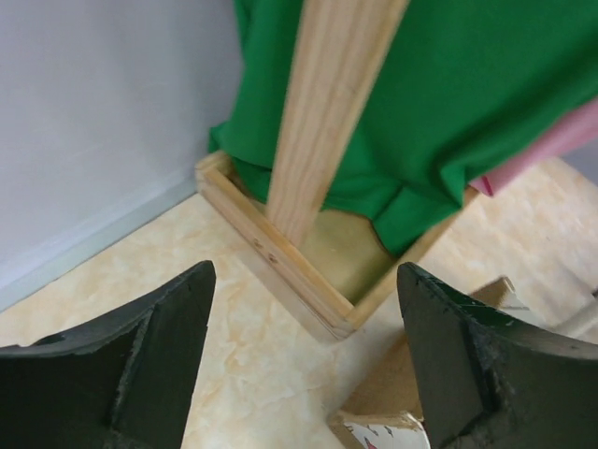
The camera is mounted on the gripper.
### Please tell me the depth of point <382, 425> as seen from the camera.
24.0 cm

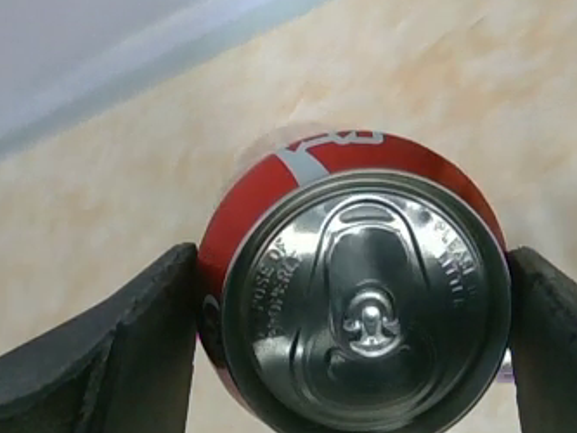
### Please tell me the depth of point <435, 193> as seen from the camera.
12.1 cm

